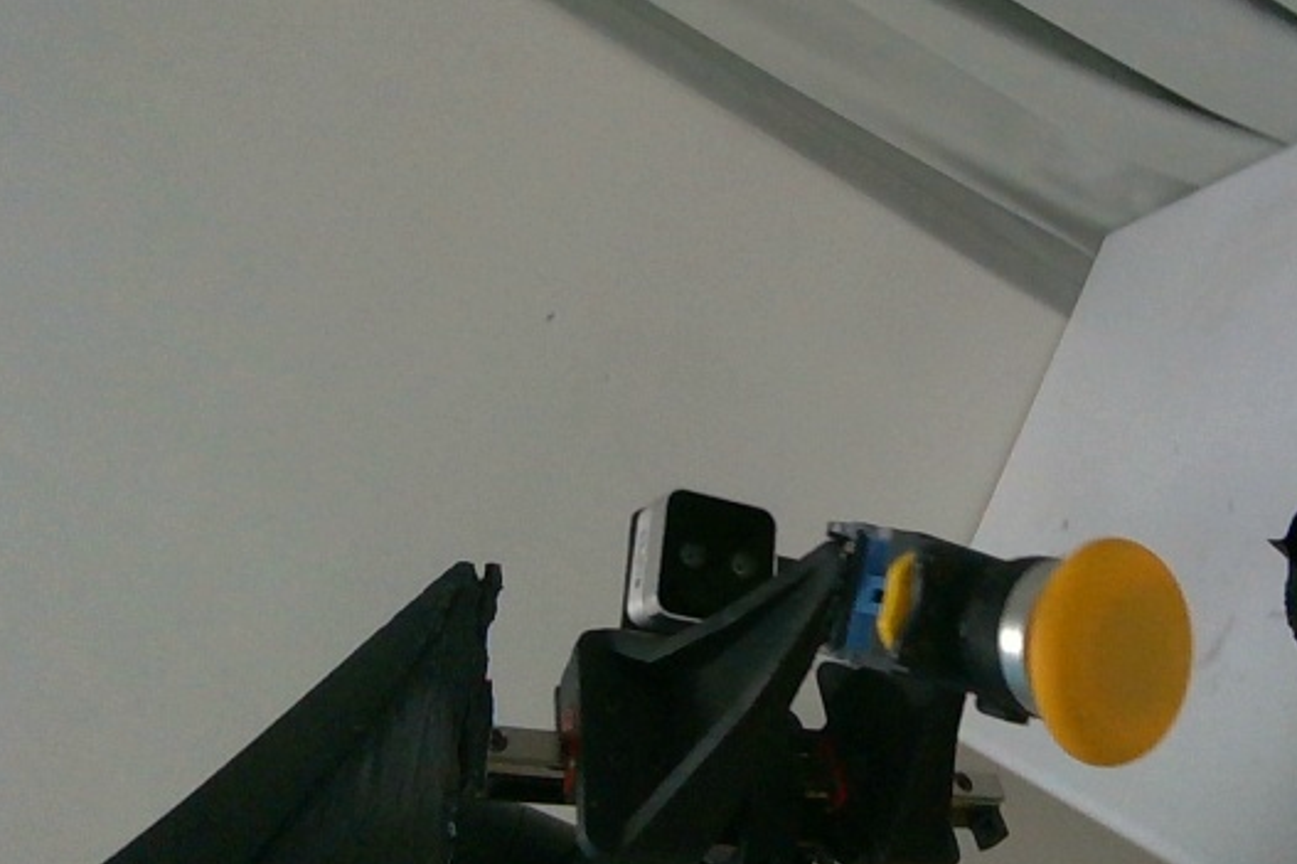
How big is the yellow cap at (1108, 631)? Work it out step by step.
True span ≈ 3.4 cm
Endpoints: (1108, 540), (1108, 764)
Span in pixels = 764 − 540 = 224 px
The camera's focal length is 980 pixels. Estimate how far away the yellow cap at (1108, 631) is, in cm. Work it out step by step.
Distance from the camera = focal length × true span ÷ span in pixels = 980 × 3.4 ÷ 224 = 14.9 cm
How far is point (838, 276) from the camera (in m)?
0.877
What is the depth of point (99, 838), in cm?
72.9
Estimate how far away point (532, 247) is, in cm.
82.6
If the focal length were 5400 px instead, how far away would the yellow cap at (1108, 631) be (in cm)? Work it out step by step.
Distance from the camera = focal length × true span ÷ span in pixels = 5400 × 3.4 ÷ 224 = 82.0 cm
